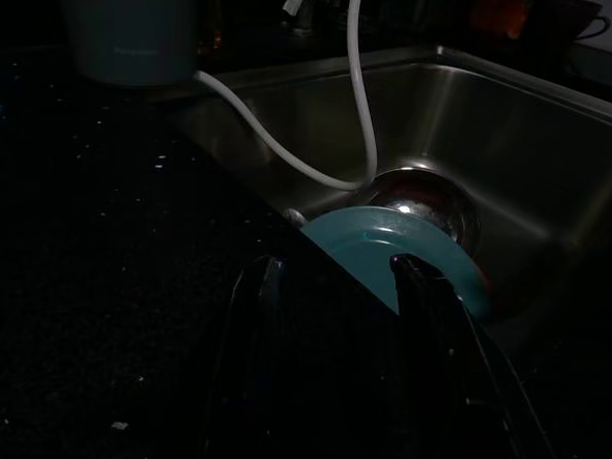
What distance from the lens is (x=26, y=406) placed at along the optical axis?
134 millimetres

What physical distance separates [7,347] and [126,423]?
54 millimetres

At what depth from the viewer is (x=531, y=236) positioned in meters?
0.619

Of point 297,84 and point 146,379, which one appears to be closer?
point 146,379

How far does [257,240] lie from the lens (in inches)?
8.77

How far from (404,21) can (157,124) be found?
535 mm

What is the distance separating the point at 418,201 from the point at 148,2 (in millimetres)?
384

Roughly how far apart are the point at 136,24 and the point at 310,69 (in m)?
0.231

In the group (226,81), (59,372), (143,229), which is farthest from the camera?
(226,81)

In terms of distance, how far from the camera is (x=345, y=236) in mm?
471

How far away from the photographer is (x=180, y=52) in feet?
1.304

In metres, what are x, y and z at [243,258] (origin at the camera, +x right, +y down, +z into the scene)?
(-0.030, 0.014, 0.209)

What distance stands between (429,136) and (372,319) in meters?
0.571

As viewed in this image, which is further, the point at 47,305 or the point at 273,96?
the point at 273,96

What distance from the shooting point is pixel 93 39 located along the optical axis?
36.0 cm

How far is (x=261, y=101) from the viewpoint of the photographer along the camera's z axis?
1.646ft

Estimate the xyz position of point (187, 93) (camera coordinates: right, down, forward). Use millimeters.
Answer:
(-123, -142, 440)

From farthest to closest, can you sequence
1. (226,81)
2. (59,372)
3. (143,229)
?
(226,81)
(143,229)
(59,372)

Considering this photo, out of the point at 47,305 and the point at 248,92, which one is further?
the point at 248,92

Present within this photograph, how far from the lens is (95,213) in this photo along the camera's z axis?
220 mm

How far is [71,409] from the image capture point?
0.136 meters

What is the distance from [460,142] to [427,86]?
0.104m

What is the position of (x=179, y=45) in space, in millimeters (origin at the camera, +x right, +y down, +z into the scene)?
(-118, -172, 392)
